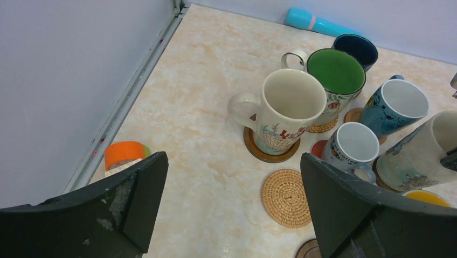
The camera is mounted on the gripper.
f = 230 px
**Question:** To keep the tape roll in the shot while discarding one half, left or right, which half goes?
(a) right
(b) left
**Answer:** a

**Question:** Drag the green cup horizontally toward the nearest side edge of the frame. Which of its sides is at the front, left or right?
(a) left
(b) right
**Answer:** b

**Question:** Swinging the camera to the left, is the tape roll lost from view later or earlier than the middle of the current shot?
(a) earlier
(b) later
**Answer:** b

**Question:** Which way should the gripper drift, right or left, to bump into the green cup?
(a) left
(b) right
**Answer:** b

